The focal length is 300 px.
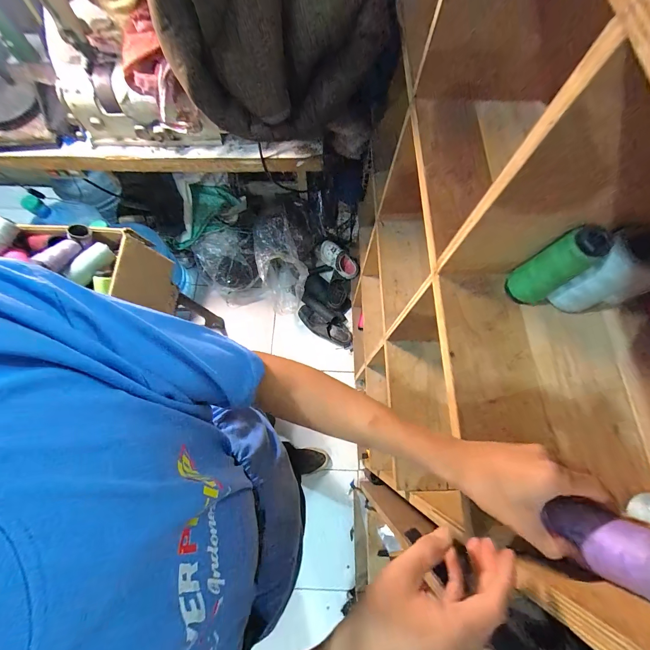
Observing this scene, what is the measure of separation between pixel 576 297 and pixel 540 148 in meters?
0.23

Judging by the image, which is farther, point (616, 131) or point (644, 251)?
point (644, 251)

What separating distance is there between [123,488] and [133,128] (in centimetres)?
95.0

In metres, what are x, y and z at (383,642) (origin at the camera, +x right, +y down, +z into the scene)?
(0.043, 0.235, 0.221)

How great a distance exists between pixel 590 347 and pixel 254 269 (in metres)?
1.21

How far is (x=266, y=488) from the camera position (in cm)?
37.9

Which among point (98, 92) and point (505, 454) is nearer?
point (505, 454)

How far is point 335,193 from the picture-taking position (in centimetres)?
132.1

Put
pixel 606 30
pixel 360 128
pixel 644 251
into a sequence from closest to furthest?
1. pixel 606 30
2. pixel 644 251
3. pixel 360 128

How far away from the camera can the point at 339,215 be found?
1408 millimetres

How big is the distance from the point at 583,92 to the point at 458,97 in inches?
17.01

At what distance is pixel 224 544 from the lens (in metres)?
0.25

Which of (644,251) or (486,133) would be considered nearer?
(644,251)

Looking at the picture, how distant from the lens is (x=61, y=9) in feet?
2.09

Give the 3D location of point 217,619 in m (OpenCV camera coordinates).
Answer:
(-0.078, 0.213, 0.216)

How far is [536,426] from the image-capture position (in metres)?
0.35

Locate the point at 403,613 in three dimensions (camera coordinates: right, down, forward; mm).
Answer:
(59, 217, 225)

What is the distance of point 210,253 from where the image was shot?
1262 millimetres

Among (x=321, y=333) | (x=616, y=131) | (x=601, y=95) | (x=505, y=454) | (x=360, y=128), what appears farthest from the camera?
(x=321, y=333)

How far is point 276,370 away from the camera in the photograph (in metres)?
0.33

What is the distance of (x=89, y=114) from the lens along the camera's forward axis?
2.466 ft

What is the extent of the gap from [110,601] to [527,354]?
0.44 metres

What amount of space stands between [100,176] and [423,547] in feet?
4.75
